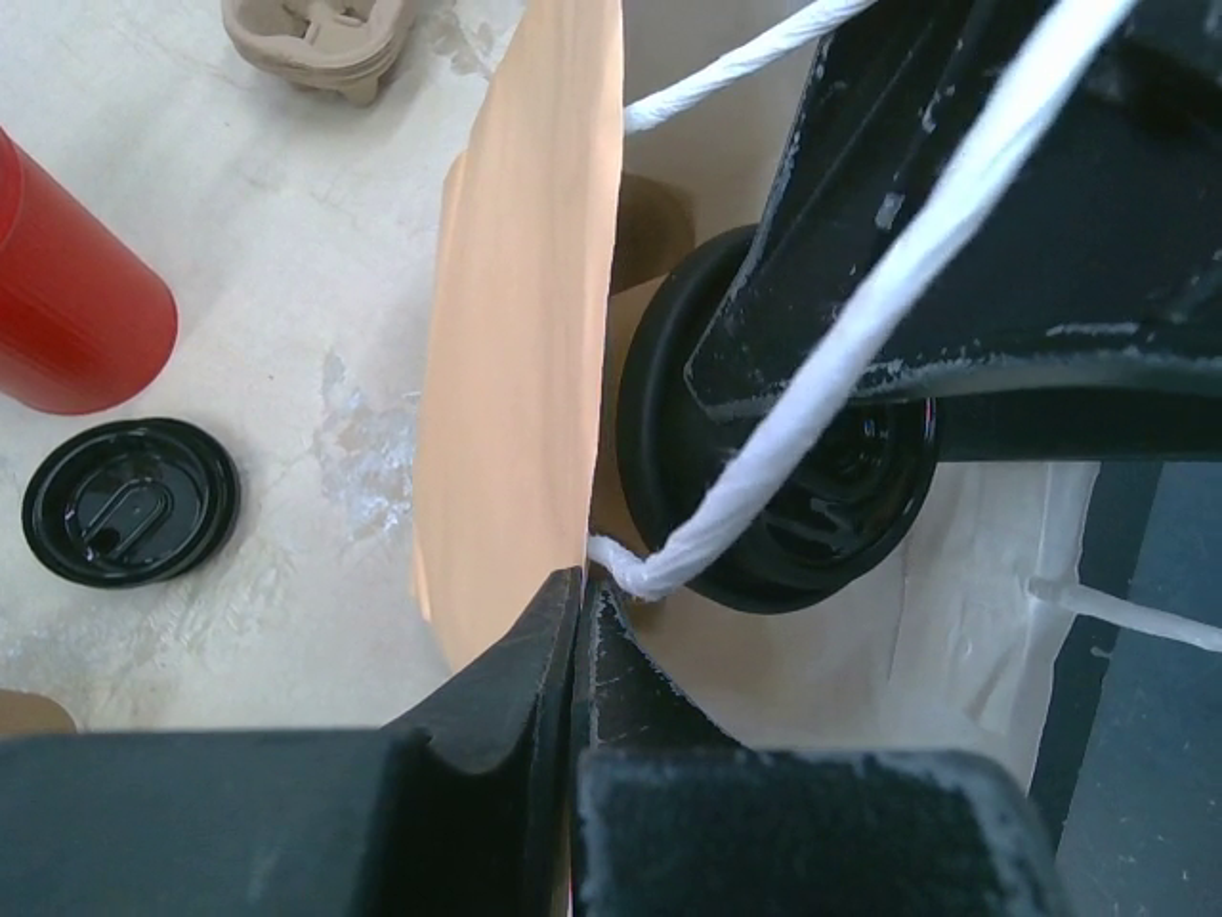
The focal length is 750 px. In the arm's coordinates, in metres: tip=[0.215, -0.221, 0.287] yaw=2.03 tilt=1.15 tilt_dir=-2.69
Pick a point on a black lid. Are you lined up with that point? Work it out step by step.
Black lid: at (134, 501)
Where the gripper would land, going straight down: (590, 657)
Gap right in the image ≈ -0.243 m
Gap up in the image ≈ 0.078 m
Image right, in the arm's axes = (cos(yaw), sin(yaw)) = (cos(2.03), sin(2.03)) = (-0.443, 0.896)
Image up, in the arm's axes = (-sin(yaw), cos(yaw)) = (-0.896, -0.443)
Move = gap right * image right + gap up * image up = -0.243 * (-0.443, 0.896) + 0.078 * (-0.896, -0.443) = (0.038, -0.252) m
New position = tip + move = (0.215, -0.221) + (0.038, -0.252) = (0.253, -0.473) m
Distance to move = sqrt(0.038^2 + (-0.252)^2) = 0.255 m
Lined up (within 0.02 m)? 0.255 >= 0.02, so no
